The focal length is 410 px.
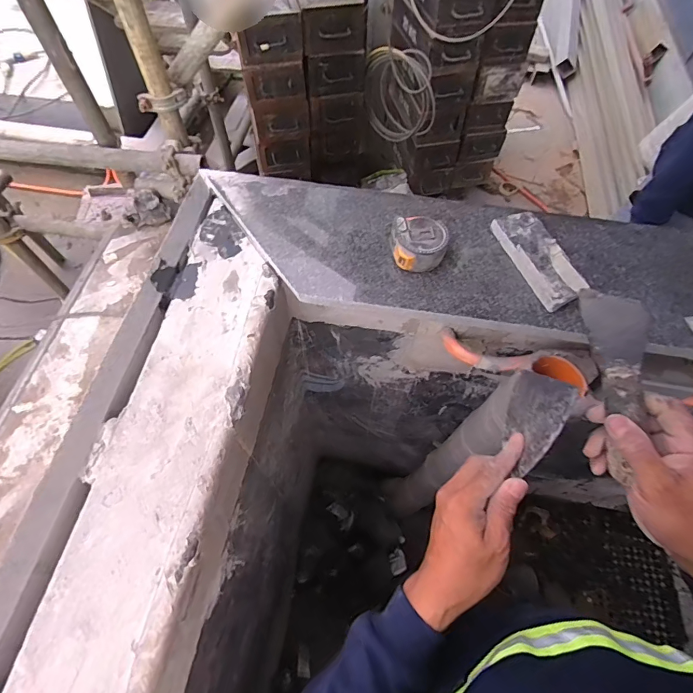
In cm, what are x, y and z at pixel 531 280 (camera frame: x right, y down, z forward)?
(24.1, -8.6, 53.1)

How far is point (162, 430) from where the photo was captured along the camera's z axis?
46.1 centimetres

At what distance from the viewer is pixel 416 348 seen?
0.698 m

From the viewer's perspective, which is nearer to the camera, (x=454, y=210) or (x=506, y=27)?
(x=454, y=210)

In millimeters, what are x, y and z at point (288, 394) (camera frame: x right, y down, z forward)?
(-110, 91, 766)

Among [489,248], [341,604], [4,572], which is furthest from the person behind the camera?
[341,604]

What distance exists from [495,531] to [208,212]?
1.879ft

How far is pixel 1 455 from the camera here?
82.6cm

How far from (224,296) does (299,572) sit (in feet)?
3.377

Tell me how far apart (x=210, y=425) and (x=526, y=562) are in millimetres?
1278

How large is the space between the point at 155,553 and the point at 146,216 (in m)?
0.944

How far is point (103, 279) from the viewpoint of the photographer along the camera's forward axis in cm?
104.2

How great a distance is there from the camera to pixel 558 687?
267mm

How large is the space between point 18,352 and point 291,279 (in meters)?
1.878

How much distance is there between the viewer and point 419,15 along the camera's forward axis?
1591mm

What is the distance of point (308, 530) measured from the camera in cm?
122.1

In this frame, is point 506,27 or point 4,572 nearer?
point 4,572

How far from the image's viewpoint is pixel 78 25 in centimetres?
189.8

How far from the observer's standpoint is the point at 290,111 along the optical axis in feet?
5.235

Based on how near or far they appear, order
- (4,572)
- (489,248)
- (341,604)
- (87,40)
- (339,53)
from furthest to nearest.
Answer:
(87,40) > (339,53) > (341,604) > (489,248) > (4,572)

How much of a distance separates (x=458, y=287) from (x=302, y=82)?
1.385 metres

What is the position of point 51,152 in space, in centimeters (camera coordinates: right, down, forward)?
(-75.7, -49.9, 104.6)

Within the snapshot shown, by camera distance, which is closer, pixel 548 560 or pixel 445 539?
pixel 445 539
